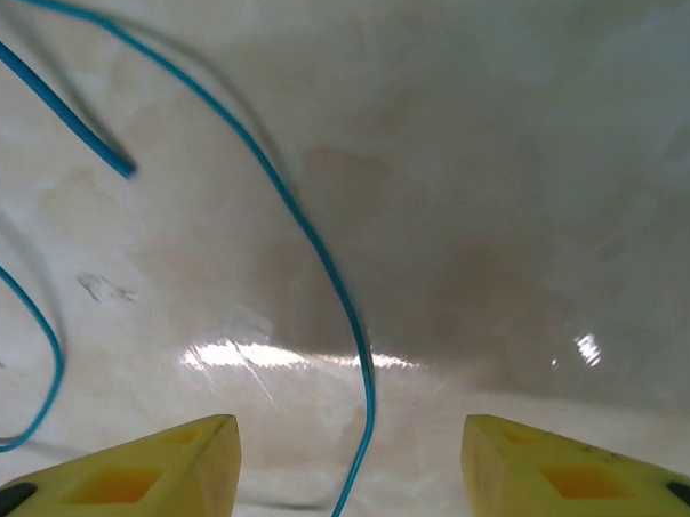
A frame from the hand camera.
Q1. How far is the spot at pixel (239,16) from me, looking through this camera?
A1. 91 mm

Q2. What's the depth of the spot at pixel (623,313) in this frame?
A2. 94 mm

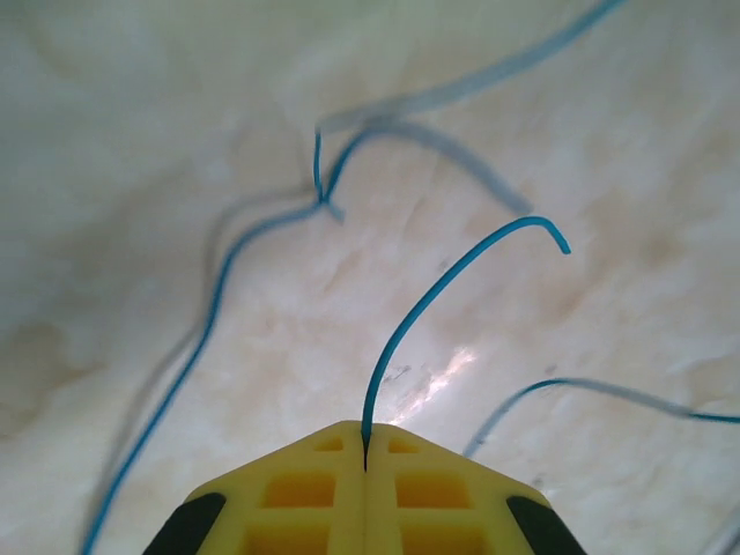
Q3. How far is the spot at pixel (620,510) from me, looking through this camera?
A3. 224 mm

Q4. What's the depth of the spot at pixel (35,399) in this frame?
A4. 147 mm

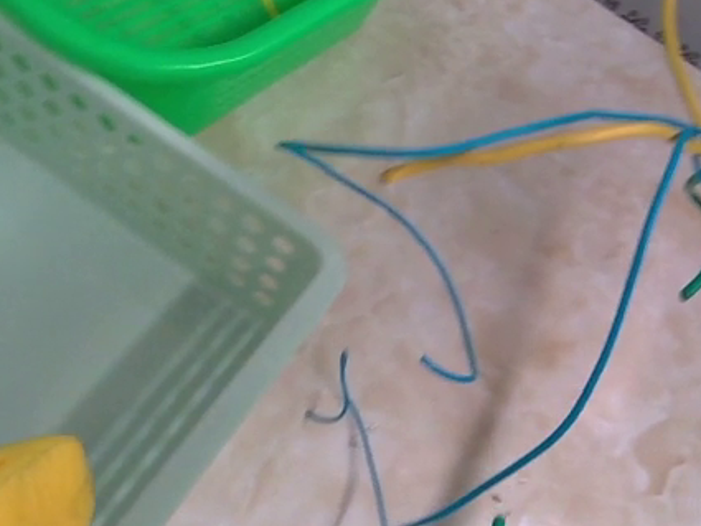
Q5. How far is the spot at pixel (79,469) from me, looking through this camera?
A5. 98 mm

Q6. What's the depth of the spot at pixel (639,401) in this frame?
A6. 351 mm

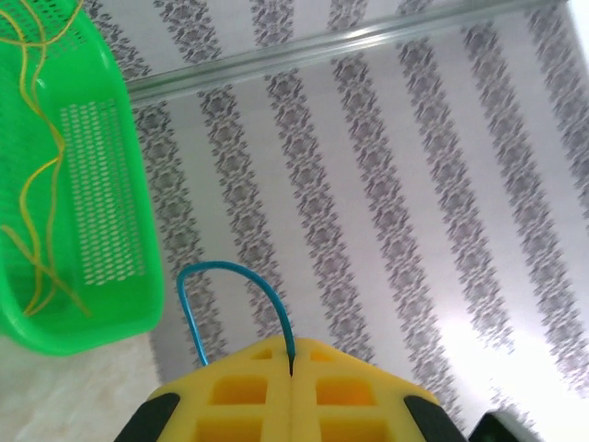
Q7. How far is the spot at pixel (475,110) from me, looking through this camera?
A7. 711 mm

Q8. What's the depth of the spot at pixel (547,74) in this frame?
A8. 715 mm

